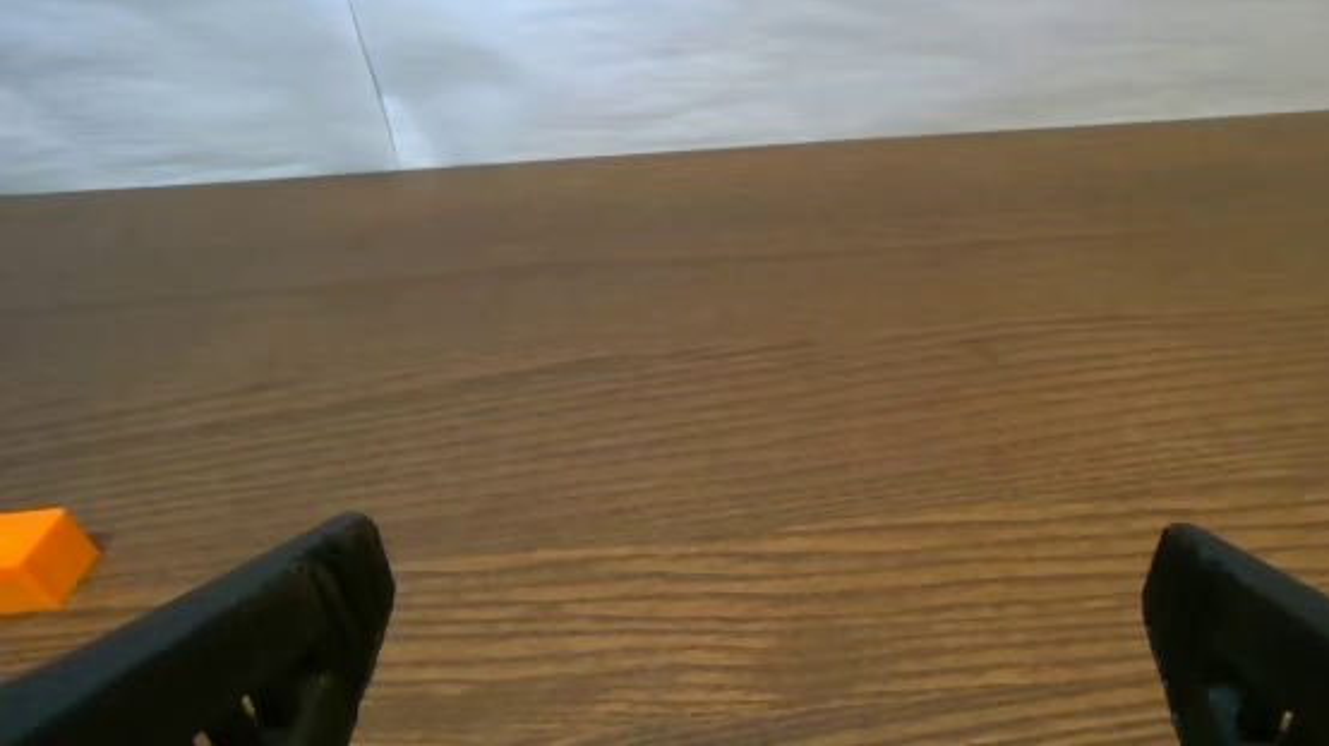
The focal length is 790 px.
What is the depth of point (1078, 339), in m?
0.403
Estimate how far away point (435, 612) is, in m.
0.283
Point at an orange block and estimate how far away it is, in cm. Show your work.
Position in the image: (51, 552)
Opposite edges: (49, 509), (49, 608)
Span in the image = 608 - 509 = 99 px
Real span: about 3.6 cm
Depth = focal length * real span / span in the image = 790 * 3.6 / 99 = 28.7 cm
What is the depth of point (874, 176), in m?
0.569
